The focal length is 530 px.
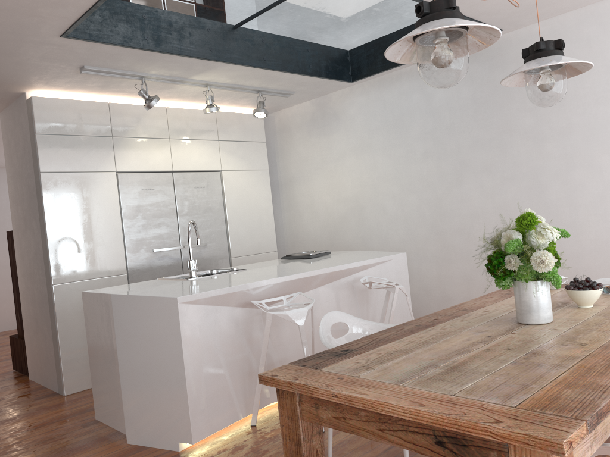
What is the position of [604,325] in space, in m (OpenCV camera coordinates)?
(1.07, 0.35, 1.89)

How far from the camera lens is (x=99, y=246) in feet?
14.9

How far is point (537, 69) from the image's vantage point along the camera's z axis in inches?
88.6

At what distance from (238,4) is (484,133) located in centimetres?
217

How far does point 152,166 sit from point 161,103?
27.3 inches

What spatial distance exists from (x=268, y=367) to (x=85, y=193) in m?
2.28

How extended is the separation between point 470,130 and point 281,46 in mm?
1740

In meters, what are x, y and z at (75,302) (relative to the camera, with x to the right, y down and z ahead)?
(-1.91, 0.62, 4.38)

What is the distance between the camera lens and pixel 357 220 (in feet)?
17.6

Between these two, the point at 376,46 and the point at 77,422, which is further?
the point at 376,46

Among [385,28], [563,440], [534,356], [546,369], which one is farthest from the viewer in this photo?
[385,28]

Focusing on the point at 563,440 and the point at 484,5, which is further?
the point at 484,5

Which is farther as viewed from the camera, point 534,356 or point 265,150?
point 265,150

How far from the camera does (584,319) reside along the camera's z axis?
6.63 ft

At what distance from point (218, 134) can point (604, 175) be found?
139 inches

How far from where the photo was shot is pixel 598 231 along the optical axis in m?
3.75

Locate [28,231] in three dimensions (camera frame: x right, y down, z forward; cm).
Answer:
(-241, 3, 461)

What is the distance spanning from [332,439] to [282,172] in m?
3.88

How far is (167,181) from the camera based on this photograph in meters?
5.05

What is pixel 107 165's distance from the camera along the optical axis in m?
4.64

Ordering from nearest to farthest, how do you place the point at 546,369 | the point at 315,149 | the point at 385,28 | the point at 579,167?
the point at 546,369 < the point at 579,167 < the point at 385,28 < the point at 315,149

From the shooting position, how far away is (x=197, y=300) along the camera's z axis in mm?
2991

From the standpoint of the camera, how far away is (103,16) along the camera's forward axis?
3429 millimetres
